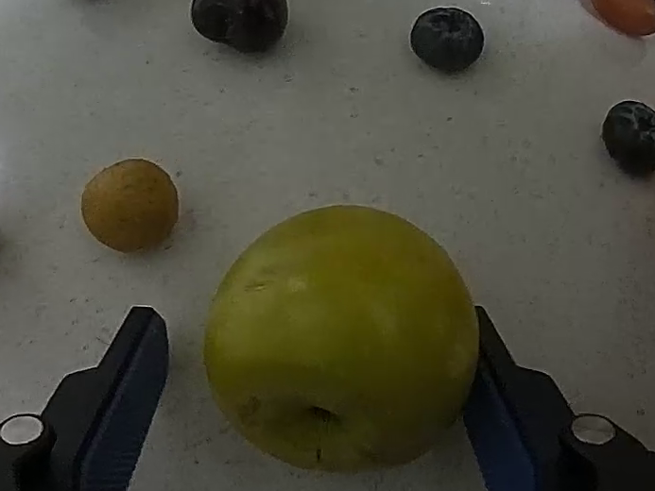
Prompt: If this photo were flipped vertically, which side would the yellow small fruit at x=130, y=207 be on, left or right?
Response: left

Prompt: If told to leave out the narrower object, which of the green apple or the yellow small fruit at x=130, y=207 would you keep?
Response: the green apple

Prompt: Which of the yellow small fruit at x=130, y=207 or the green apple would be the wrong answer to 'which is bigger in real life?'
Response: the yellow small fruit

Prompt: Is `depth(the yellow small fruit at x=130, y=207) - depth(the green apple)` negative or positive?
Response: positive

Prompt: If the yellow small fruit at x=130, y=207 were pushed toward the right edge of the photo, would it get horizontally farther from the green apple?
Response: no

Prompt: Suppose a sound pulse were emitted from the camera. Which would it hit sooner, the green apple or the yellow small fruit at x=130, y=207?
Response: the green apple

